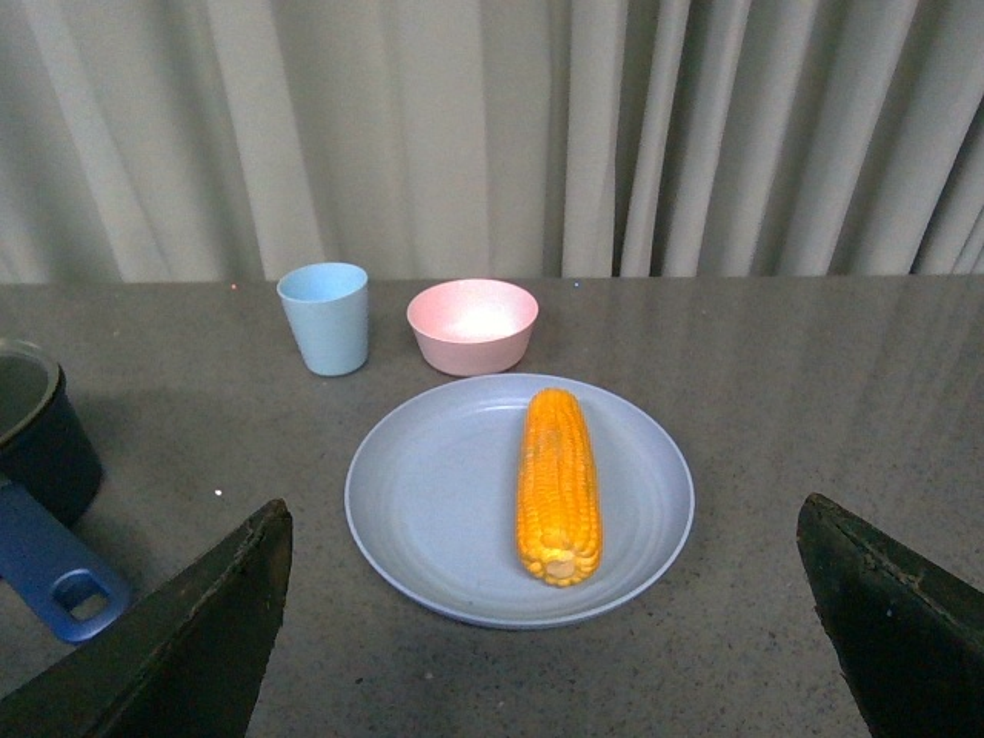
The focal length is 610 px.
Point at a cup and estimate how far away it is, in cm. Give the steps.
Pixel: (326, 317)
Edges: (322, 263), (322, 375)
Size in the image = 375 − 263 = 112 px
True size ≈ 10.2 cm
Depth = focal length × true size ÷ size in the image = 610 × 10.2 ÷ 112 = 55.6 cm
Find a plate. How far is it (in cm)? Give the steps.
Pixel: (431, 508)
Edges: (345, 501), (697, 501)
Size in the image = 697 − 345 = 352 px
True size ≈ 21.8 cm
Depth = focal length × true size ÷ size in the image = 610 × 21.8 ÷ 352 = 37.8 cm
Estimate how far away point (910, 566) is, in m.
0.08
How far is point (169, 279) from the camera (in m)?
0.72
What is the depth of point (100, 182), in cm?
64.9
